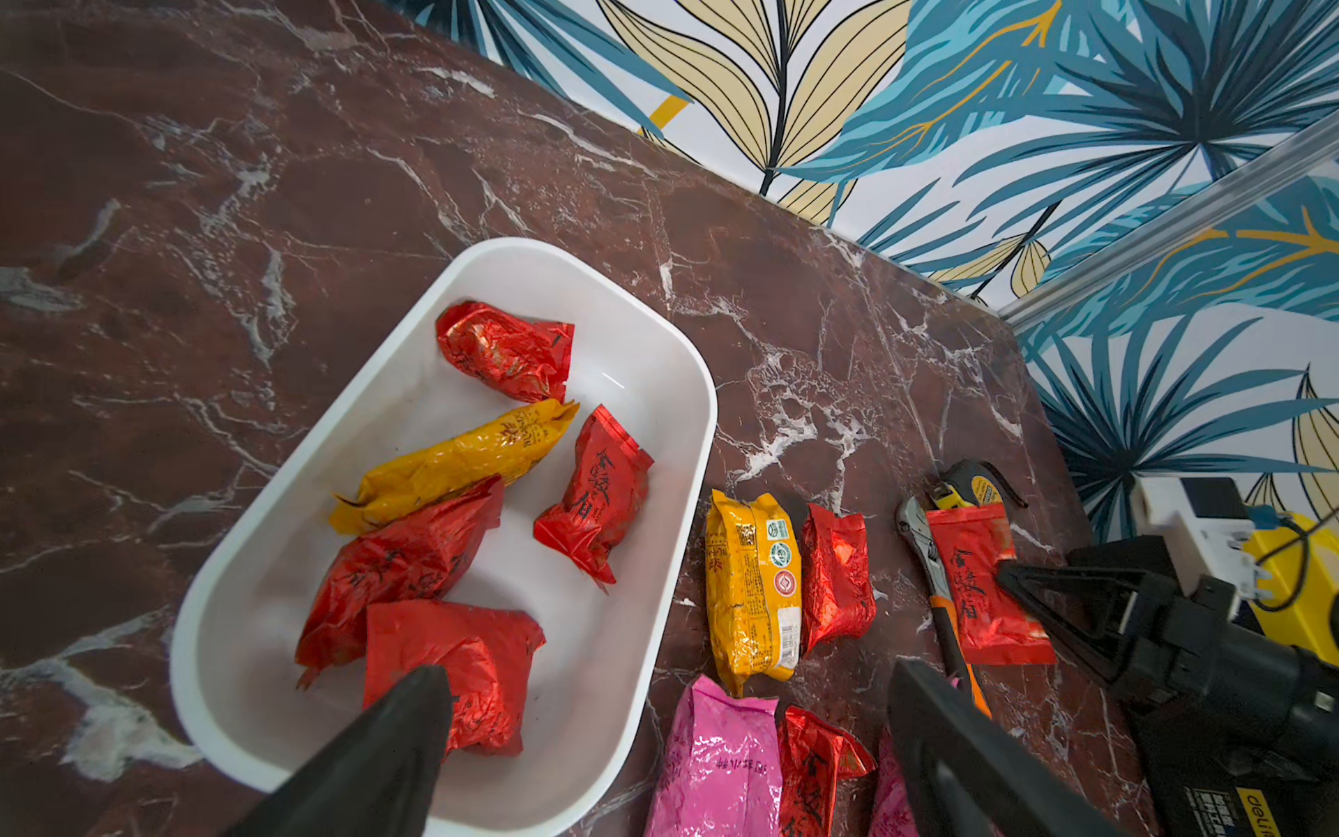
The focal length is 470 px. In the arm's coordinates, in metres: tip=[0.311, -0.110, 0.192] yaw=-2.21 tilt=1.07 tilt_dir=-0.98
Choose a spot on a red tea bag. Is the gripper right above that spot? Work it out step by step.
Red tea bag: at (583, 527)
Going straight down, the gripper lands at: (504, 688)
Offset right in the picture ≈ 0.027 m
Offset up in the picture ≈ 0.067 m
Picture right, in the arm's axes = (cos(yaw), sin(yaw)) = (cos(-2.21), sin(-2.21)) = (-0.597, -0.803)
Picture up, in the arm's axes = (-sin(yaw), cos(yaw)) = (0.803, -0.597)
Move = offset right × picture right + offset up × picture up = 0.027 × (-0.597, -0.803) + 0.067 × (0.803, -0.597) = (0.038, -0.062) m
New position = tip + move = (0.311, -0.110) + (0.038, -0.062) = (0.349, -0.172) m
Distance to move = √(0.038² + (-0.062)²) = 0.073 m
Lined up (within 0.02 m)? 0.073 ≥ 0.02, so no
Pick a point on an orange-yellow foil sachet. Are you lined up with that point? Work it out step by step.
Orange-yellow foil sachet: at (499, 448)
Going straight down, the gripper lands at: (504, 688)
Offset right in the picture ≈ -0.022 m
Offset up in the picture ≈ 0.090 m
Picture right, in the arm's axes = (cos(yaw), sin(yaw)) = (cos(-2.21), sin(-2.21)) = (-0.597, -0.803)
Picture up, in the arm's axes = (-sin(yaw), cos(yaw)) = (0.803, -0.597)
Move = offset right × picture right + offset up × picture up = -0.022 × (-0.597, -0.803) + 0.090 × (0.803, -0.597) = (0.085, -0.036) m
New position = tip + move = (0.311, -0.110) + (0.085, -0.036) = (0.396, -0.146) m
Distance to move = √(0.085² + (-0.036)²) = 0.092 m
Lined up (within 0.02 m)? 0.092 ≥ 0.02, so no
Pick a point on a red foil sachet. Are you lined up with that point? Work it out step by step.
Red foil sachet: at (513, 353)
Going straight down, the gripper lands at: (504, 688)
Offset right in the picture ≈ -0.019 m
Offset up in the picture ≈ 0.160 m
Picture right, in the arm's axes = (cos(yaw), sin(yaw)) = (cos(-2.21), sin(-2.21)) = (-0.597, -0.803)
Picture up, in the arm's axes = (-sin(yaw), cos(yaw)) = (0.803, -0.597)
Move = offset right × picture right + offset up × picture up = -0.019 × (-0.597, -0.803) + 0.160 × (0.803, -0.597) = (0.140, -0.080) m
New position = tip + move = (0.311, -0.110) + (0.140, -0.080) = (0.451, -0.190) m
Distance to move = √(0.140² + (-0.080)²) = 0.161 m
Lined up (within 0.02 m)? 0.161 ≥ 0.02, so no
